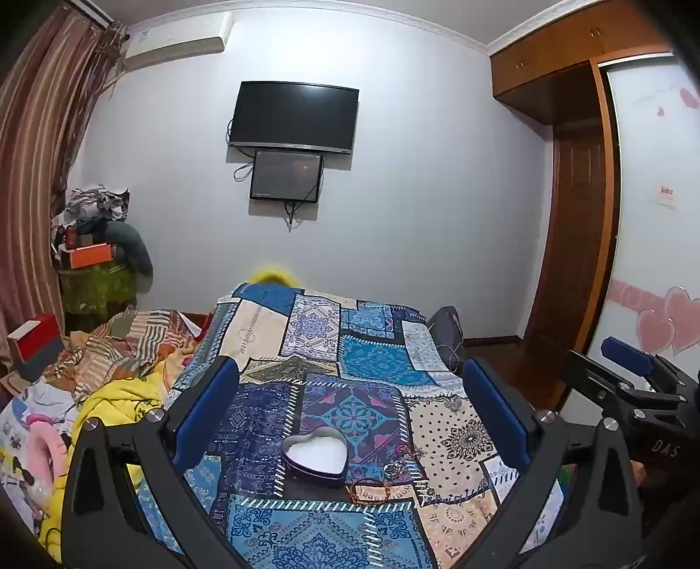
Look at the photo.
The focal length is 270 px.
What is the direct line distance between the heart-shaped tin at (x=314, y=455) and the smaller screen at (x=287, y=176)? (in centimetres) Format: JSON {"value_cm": 141.7}
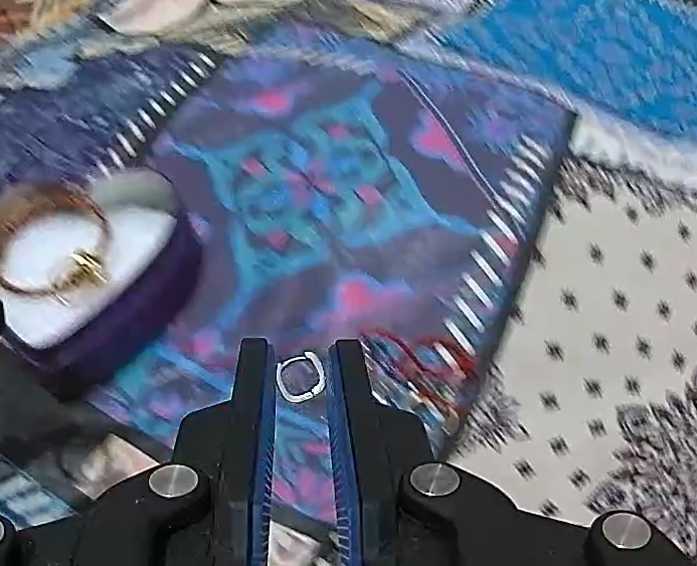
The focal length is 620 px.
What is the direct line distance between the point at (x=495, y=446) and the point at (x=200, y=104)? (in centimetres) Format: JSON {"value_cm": 23.5}
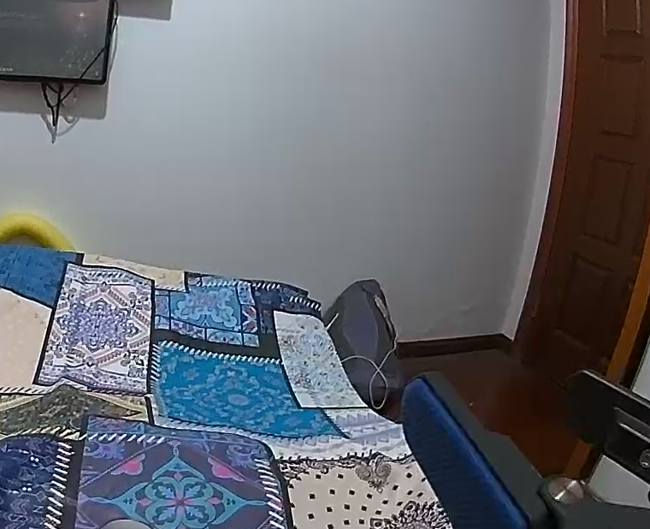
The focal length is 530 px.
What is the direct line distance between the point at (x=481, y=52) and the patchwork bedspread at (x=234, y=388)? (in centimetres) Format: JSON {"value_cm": 176.8}
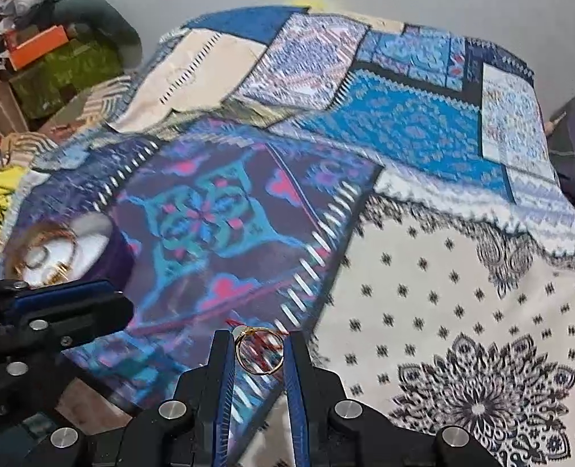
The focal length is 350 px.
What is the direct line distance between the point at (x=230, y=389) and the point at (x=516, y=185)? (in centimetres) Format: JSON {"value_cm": 40.4}
